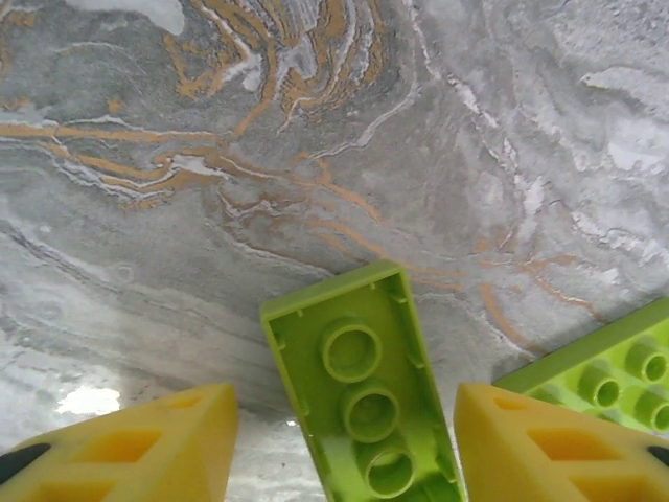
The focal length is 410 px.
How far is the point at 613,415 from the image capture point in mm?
114

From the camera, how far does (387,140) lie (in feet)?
0.316

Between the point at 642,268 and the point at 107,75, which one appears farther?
the point at 642,268

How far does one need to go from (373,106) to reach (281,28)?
26 mm

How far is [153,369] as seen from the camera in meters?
0.091

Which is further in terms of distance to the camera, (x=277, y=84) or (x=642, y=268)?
(x=642, y=268)

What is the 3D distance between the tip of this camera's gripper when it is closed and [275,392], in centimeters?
1.8

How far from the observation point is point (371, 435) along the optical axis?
0.305 feet

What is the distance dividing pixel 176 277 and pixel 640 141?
0.420 ft

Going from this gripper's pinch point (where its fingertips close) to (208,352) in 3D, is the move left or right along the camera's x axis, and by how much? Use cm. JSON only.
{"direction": "left", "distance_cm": 3.1}

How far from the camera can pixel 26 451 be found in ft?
0.203

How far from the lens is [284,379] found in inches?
3.39

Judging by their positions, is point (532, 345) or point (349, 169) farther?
point (532, 345)

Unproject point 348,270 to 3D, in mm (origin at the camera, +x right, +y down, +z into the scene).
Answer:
(2, 4, 99)

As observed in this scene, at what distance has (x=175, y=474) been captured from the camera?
2.45 inches

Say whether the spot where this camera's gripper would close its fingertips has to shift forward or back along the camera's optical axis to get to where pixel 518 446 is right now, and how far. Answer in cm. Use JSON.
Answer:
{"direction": "back", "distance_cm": 3.0}

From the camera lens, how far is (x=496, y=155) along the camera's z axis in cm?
10.4

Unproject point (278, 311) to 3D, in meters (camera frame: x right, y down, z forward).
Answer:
(-0.012, 0.012, 0.084)

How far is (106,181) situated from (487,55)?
3.61 inches

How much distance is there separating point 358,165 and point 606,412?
0.097 metres

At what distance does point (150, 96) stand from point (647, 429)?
6.12 inches

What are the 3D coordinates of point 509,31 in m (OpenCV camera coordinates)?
(0.042, -0.054, 0.100)

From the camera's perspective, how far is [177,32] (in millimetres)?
83

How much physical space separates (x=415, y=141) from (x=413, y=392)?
0.197 feet

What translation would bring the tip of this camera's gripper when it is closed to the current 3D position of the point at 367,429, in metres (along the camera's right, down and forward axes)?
(0.005, 0.006, 0.001)
